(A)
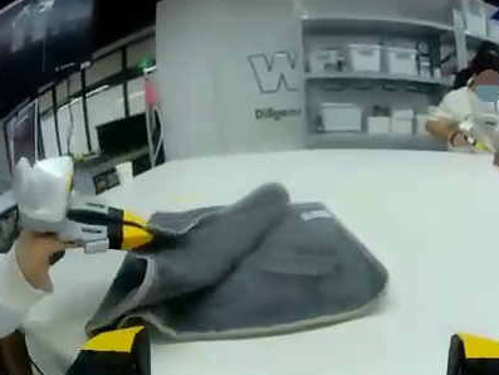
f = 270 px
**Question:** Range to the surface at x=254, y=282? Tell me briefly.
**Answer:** 0.3m or so.

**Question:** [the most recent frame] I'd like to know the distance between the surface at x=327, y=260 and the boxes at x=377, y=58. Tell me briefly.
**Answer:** 2.2m or so.

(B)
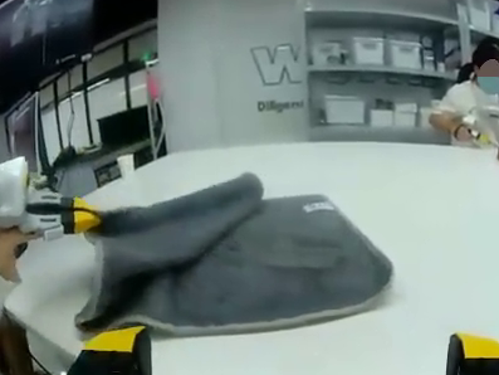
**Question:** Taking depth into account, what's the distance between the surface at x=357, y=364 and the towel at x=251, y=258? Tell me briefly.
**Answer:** approx 0.2m

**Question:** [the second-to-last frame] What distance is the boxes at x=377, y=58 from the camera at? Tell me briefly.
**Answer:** Close to 1.9m.

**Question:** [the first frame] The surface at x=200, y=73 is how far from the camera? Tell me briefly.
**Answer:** 2.8m or so.

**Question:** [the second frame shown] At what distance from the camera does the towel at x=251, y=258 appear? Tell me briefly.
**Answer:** Estimated at 0.3m.

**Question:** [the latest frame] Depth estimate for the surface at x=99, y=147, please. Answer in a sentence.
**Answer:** The camera is 2.6m from the surface at x=99, y=147.

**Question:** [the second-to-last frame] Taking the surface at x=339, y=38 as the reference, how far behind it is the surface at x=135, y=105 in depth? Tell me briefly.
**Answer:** Looks like 1.2m.

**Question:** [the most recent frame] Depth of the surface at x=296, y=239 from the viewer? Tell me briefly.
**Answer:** About 0.4m.

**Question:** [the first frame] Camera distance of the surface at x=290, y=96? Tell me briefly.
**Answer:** Depth: 2.8m.

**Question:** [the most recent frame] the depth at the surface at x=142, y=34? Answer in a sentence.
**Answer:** I'd say 3.2m.

